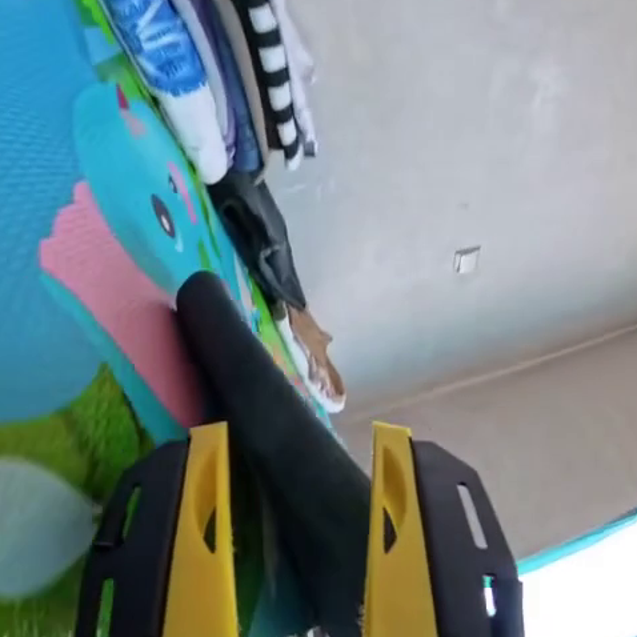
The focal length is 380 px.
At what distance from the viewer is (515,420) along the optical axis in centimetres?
214.2

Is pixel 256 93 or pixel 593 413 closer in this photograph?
pixel 256 93

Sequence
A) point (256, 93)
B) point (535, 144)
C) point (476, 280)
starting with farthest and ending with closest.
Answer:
point (476, 280), point (535, 144), point (256, 93)

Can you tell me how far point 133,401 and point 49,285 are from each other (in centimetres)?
7.9

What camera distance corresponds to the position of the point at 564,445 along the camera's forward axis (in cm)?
196.3

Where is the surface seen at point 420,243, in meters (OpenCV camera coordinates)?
(0.375, -0.290, 1.389)

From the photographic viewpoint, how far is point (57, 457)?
119 mm

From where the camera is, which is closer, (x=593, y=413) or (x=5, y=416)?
(x=5, y=416)

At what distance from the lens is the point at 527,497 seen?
6.097 ft

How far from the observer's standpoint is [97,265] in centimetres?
20.8

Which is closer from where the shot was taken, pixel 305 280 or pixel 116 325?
pixel 116 325

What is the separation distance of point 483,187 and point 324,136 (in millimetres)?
587

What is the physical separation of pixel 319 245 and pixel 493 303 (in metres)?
0.968

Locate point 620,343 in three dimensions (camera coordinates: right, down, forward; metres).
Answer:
(2.154, 0.035, 2.207)

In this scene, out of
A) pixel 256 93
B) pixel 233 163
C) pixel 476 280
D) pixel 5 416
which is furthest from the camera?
pixel 476 280

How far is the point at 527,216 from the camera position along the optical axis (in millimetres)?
1362

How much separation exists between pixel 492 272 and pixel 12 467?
1738 mm

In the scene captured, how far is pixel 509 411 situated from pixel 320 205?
1820mm

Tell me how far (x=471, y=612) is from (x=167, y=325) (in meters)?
0.281

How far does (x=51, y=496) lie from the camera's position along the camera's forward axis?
0.349 ft

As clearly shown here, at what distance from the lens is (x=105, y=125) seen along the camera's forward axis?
0.968ft

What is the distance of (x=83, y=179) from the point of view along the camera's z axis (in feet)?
0.733

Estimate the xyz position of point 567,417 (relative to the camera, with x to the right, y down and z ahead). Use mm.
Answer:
(1610, 543, 2052)
